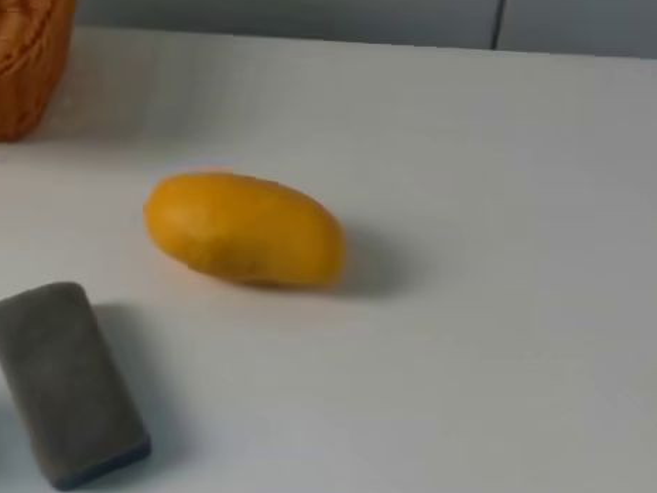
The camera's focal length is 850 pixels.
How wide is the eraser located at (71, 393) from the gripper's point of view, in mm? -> 49 millimeters
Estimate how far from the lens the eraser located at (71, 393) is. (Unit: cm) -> 42.0 centimeters
